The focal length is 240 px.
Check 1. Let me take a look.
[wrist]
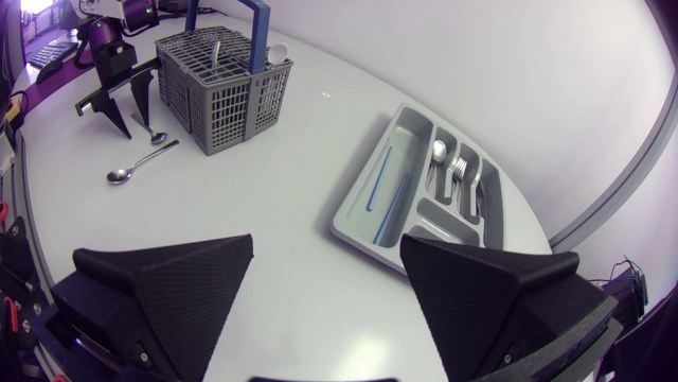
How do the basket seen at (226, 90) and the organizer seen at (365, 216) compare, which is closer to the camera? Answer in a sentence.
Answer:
It's the basket.
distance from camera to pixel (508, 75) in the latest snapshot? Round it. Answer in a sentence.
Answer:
Its depth is about 0.49 meters.
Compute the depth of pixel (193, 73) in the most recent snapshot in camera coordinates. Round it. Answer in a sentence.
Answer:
Its depth is about 0.24 meters.
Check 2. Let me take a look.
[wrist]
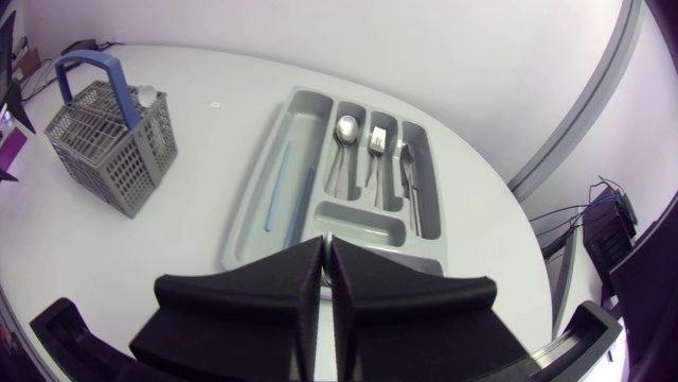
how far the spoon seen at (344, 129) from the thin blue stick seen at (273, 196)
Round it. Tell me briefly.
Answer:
Close to 0.19 meters.
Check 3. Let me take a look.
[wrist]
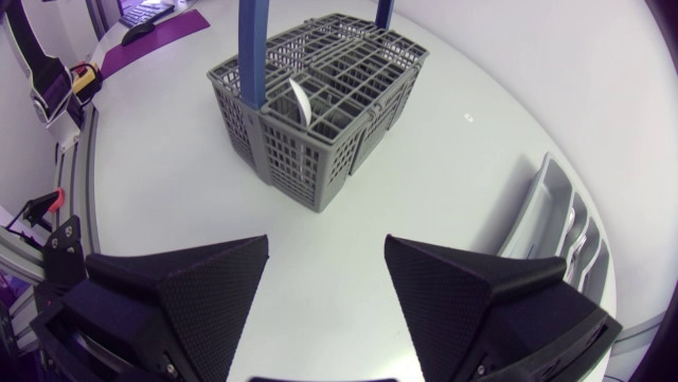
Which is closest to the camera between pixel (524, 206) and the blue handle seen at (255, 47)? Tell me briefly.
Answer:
Looks like the blue handle seen at (255, 47).
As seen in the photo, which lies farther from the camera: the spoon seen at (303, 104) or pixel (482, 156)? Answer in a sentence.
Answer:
Pixel (482, 156) is further.
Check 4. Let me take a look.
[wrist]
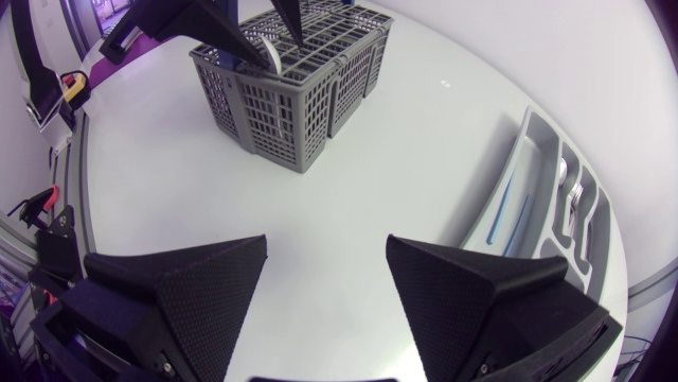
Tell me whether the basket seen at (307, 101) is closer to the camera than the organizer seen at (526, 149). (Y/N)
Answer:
Y
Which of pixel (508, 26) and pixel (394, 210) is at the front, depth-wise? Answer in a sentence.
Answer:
The nearer one is pixel (394, 210).
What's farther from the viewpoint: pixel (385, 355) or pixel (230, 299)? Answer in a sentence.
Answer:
Pixel (385, 355) is further.
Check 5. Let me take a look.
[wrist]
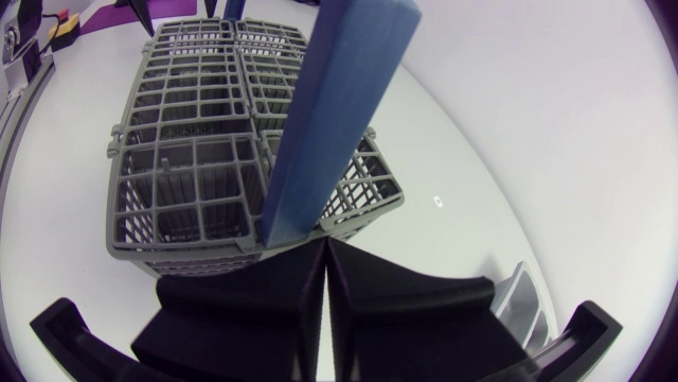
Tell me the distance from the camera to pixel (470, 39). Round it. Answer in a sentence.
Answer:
It's 0.45 meters away.
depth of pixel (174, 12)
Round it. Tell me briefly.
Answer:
Somewhere near 0.40 meters.
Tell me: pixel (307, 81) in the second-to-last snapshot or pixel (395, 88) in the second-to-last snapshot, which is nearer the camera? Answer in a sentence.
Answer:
Pixel (307, 81) in the second-to-last snapshot is closer to the camera.
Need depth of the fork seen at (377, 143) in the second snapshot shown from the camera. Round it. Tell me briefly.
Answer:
0.45 meters from the camera.
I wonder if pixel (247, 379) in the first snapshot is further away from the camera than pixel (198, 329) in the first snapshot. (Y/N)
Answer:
Y
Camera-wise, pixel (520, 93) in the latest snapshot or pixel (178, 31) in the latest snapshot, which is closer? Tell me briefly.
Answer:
Should be pixel (178, 31) in the latest snapshot.
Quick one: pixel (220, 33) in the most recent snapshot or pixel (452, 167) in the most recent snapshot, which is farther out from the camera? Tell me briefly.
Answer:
Farther: pixel (452, 167) in the most recent snapshot
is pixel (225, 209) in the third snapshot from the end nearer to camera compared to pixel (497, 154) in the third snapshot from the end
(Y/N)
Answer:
Y
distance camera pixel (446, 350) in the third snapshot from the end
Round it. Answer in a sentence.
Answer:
The depth is 0.05 meters.
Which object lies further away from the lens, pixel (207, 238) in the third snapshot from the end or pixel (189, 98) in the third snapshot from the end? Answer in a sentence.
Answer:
The farther one is pixel (189, 98) in the third snapshot from the end.
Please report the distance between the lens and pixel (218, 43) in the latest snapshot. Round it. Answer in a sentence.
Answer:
It's 0.17 meters away.
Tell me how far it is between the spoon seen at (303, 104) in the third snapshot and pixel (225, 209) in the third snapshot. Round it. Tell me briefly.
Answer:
0.16 meters
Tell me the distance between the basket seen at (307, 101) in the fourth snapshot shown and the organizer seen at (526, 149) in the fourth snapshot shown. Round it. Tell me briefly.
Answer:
About 0.40 meters.
